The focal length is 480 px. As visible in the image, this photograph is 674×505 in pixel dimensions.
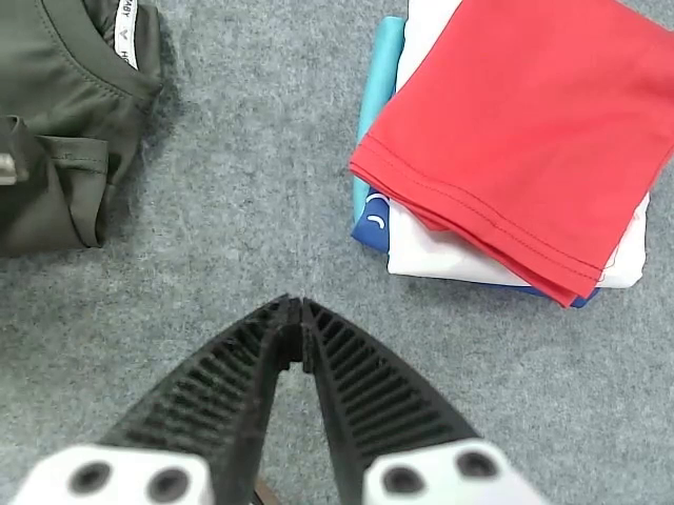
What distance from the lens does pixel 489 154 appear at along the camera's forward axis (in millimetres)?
262

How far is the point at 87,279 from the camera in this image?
0.891 ft

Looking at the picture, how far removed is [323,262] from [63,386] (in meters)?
0.161

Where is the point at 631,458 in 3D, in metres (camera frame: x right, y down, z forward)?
(0.210, 0.148, 0.334)

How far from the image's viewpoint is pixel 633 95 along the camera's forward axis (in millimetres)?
267

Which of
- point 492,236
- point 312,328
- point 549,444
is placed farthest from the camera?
point 549,444

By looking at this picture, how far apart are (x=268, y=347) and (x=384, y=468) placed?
4.6 centimetres

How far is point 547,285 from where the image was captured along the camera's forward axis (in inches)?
10.14

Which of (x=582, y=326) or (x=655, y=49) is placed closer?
(x=655, y=49)

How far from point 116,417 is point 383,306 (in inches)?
6.61

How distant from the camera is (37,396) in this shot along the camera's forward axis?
0.261 metres

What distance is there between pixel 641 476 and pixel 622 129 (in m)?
0.243

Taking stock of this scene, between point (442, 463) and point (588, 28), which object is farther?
point (588, 28)

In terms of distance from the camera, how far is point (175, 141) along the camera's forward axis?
0.946ft

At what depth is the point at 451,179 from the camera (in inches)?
10.19

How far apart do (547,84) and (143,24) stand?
23.3cm

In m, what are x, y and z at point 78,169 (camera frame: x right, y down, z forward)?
(-0.131, -0.040, 0.248)

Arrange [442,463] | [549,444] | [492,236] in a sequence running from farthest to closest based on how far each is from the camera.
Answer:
[549,444]
[492,236]
[442,463]

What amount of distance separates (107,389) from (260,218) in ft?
0.424

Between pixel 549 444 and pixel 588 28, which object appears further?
pixel 549 444

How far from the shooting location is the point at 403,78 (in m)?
0.290

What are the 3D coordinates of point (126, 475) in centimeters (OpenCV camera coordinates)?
(-3.1, 3.4, 7.2)

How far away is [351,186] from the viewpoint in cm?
30.9
